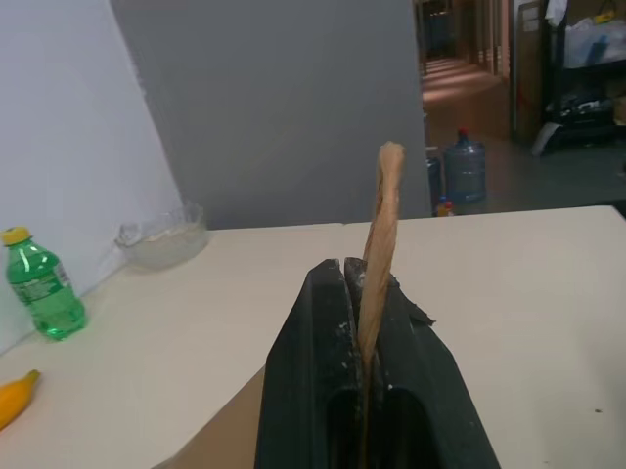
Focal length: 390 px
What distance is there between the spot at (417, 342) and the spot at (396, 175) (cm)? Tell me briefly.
About 2.9 cm, straight-line.
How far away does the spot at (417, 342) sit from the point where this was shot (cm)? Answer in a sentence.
Its depth is about 6.3 cm.
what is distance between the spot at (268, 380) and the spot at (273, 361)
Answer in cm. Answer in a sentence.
That's roughly 0.4 cm.
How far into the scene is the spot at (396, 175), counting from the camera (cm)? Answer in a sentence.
It's roughly 6.9 cm from the lens.
